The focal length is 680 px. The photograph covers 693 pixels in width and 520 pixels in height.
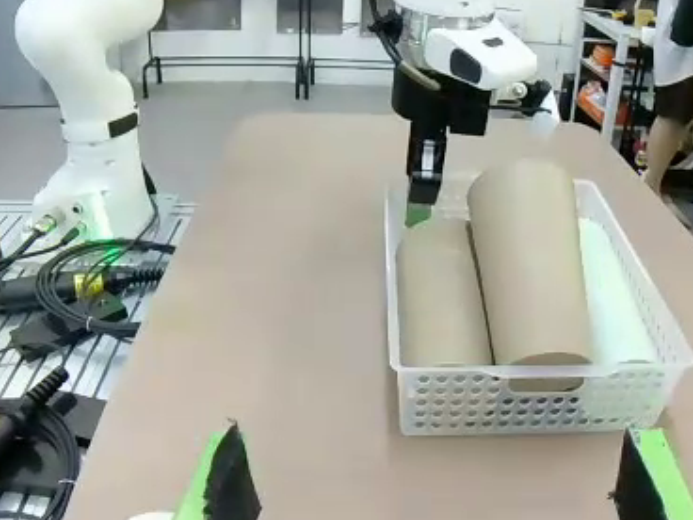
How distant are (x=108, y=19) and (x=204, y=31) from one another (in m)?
3.379

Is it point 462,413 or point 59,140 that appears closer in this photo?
point 462,413

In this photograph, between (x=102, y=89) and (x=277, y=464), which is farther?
(x=102, y=89)

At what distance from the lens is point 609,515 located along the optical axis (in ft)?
1.317

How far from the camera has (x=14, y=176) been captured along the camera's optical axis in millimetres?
3012

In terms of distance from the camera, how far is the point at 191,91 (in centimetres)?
400.2

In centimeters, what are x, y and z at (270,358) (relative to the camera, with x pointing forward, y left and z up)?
(55.2, 6.3, -8.0)

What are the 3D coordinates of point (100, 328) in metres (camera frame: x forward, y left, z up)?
(0.785, 0.297, -0.082)

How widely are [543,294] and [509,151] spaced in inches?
22.50

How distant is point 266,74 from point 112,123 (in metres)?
3.350

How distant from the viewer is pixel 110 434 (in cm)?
46.9

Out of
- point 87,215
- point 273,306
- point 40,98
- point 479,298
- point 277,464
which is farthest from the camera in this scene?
point 40,98

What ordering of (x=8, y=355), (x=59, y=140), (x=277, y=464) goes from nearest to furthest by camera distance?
(x=277, y=464), (x=8, y=355), (x=59, y=140)

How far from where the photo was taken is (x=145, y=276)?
0.905 metres

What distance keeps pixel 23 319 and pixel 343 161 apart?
1.577 ft

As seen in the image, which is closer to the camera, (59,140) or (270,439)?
(270,439)

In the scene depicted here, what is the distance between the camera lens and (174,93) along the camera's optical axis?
13.091ft

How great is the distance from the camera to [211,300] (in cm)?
62.4

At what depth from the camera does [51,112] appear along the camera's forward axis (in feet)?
12.547

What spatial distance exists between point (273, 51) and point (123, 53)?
3.035 feet

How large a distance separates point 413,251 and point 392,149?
1.499ft

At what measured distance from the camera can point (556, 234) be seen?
45.4 cm

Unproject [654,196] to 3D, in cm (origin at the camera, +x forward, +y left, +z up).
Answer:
(83.1, -40.3, 8.3)
